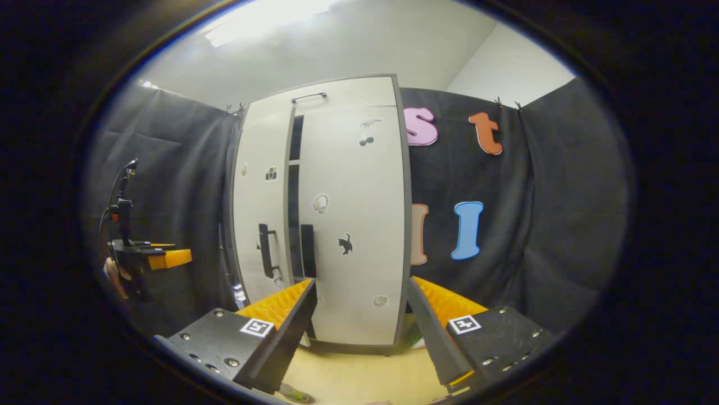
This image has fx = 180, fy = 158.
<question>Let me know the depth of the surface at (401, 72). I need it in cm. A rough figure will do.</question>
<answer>149 cm.</answer>
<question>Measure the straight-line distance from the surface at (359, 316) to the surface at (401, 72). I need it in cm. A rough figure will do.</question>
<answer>242 cm.</answer>
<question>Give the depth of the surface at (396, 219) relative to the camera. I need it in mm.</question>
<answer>407 mm.</answer>
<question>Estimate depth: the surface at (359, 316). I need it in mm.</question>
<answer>419 mm.</answer>
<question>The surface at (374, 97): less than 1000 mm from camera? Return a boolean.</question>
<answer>True</answer>
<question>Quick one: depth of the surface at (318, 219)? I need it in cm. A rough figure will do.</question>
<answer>43 cm.</answer>
